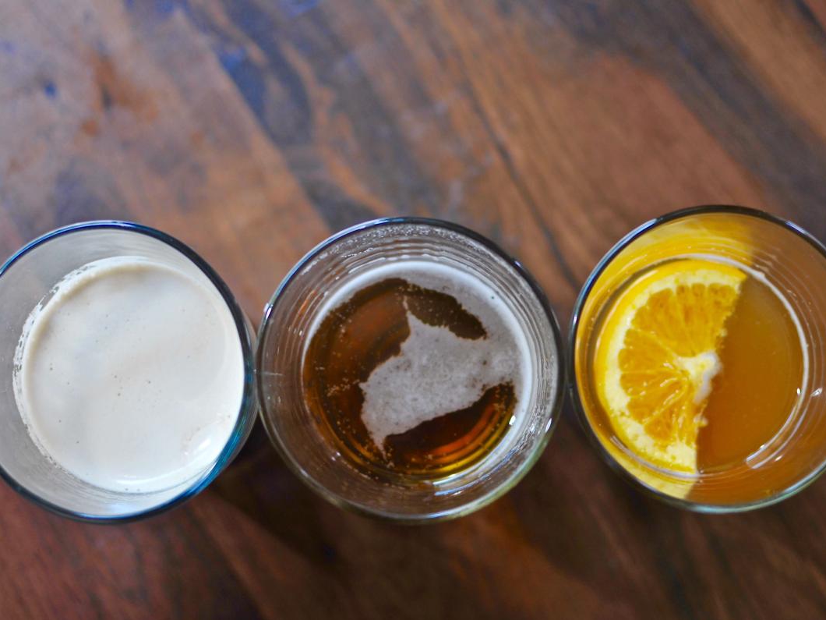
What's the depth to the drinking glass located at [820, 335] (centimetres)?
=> roughly 29.1 cm
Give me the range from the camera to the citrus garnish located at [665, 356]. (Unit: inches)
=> roughly 11.5 in
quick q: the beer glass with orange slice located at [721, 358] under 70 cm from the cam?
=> yes
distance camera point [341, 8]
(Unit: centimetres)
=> roughly 30.8 cm
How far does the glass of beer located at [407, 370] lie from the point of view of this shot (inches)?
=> roughly 11.8 in
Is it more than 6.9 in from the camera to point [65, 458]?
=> yes
